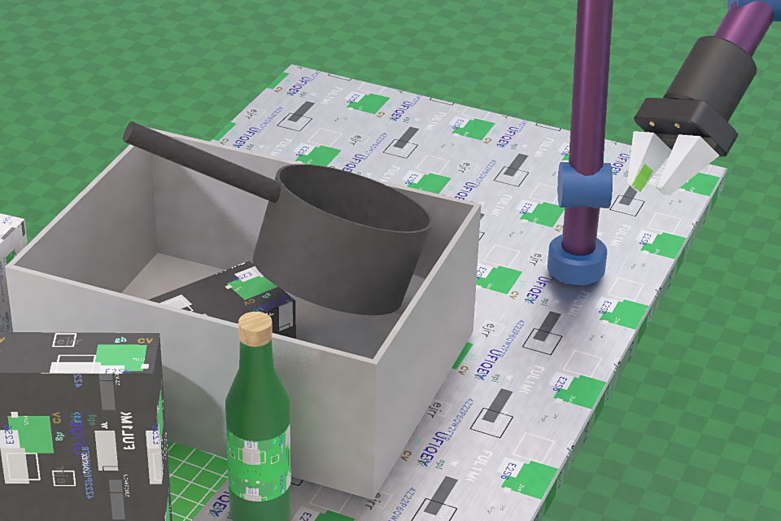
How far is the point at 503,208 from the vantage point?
7.024ft

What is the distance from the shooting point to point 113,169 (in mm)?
1881

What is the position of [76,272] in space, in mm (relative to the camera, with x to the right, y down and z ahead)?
(-339, 13, 1853)

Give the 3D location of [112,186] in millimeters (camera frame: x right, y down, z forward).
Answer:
(-305, -82, 1888)

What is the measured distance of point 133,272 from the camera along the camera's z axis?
1.99 meters

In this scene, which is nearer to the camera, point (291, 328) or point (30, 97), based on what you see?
point (291, 328)

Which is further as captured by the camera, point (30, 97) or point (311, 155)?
point (30, 97)

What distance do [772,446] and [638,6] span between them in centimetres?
163.0

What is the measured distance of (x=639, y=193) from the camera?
217.8 cm

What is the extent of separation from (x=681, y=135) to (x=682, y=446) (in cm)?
141.7

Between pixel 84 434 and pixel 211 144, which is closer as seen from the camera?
pixel 84 434

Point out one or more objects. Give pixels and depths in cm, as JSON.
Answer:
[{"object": "pot", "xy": [314, 236], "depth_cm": 171.7}]

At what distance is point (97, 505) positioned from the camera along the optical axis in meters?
1.52

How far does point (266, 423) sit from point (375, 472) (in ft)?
0.50

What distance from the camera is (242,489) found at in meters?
1.63

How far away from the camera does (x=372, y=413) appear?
1639 mm

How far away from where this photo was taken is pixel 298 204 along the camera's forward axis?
1.72 m

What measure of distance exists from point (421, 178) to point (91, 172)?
147.5 centimetres
